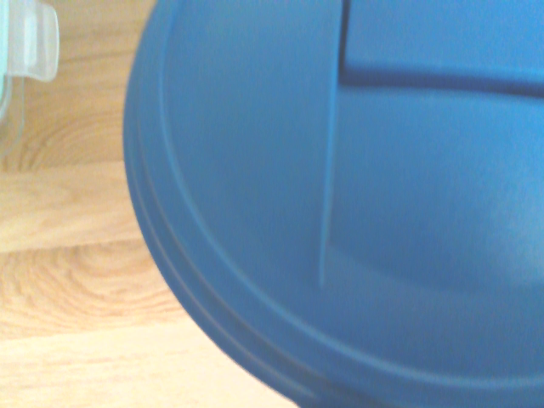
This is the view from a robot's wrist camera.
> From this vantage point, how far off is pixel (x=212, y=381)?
27.4 cm
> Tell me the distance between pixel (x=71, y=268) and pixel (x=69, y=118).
8.9 cm
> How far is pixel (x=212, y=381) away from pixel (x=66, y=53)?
21.3 cm
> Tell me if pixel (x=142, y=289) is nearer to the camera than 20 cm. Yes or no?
No
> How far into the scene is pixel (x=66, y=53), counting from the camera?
31.9 cm
